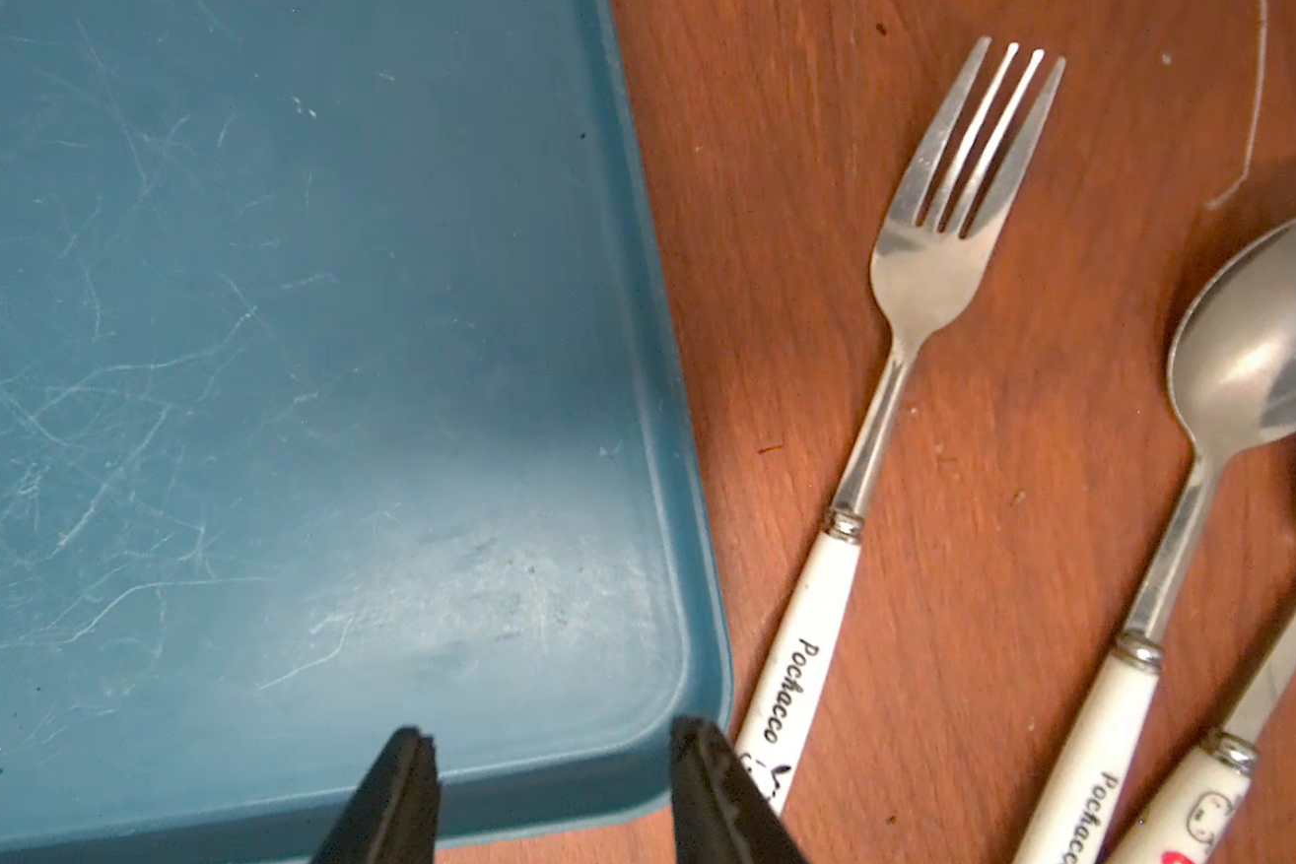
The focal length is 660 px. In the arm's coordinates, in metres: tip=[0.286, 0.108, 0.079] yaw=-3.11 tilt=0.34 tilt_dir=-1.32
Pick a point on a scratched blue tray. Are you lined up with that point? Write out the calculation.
Scratched blue tray: at (169, 427)
Going straight down, the gripper lands at: (593, 580)
Error right in the image ≈ -0.103 m
Error up in the image ≈ 0.033 m
Image right, in the arm's axes = (cos(yaw), sin(yaw)) = (cos(-3.11), sin(-3.11)) = (-1.000, -0.032)
Image up, in the arm's axes = (-sin(yaw), cos(yaw)) = (0.032, -1.000)
Move = error right * image right + error up * image up = -0.103 * (-1.000, -0.032) + 0.033 * (0.032, -1.000) = (0.104, -0.030) m
New position = tip + move = (0.286, 0.108) + (0.104, -0.030) = (0.390, 0.078) m
Length of the move = sqrt(0.104^2 + (-0.030)^2) = 0.108 m
Lined up (within 0.02 m)? 0.108 >= 0.02, so no
